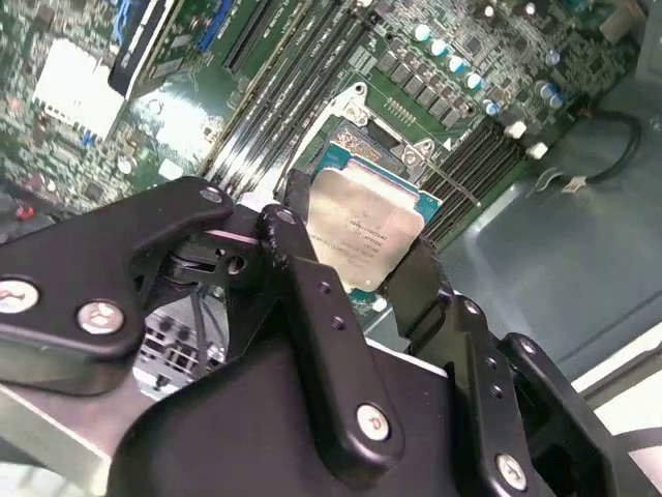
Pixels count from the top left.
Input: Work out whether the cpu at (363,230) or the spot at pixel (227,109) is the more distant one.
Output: The spot at pixel (227,109).
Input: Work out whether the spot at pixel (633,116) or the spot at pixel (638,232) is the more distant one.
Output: The spot at pixel (633,116).
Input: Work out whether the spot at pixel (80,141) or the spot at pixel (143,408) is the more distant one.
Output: The spot at pixel (80,141).
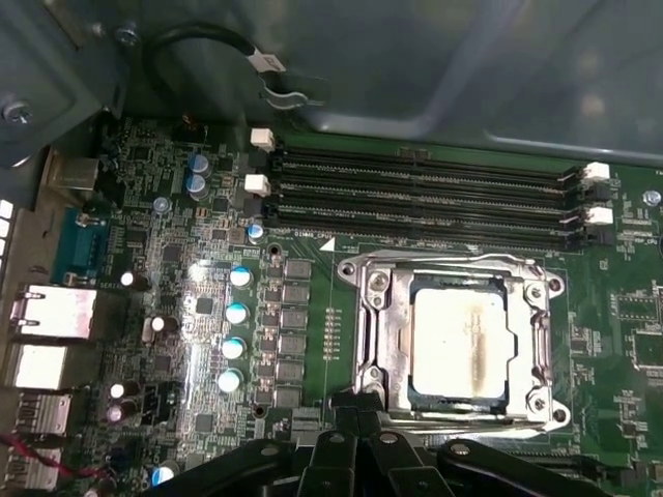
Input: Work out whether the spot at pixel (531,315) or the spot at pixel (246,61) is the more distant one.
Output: The spot at pixel (531,315).
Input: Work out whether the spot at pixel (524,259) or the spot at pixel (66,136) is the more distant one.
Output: The spot at pixel (524,259).
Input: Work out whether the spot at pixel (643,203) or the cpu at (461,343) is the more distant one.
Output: The spot at pixel (643,203).
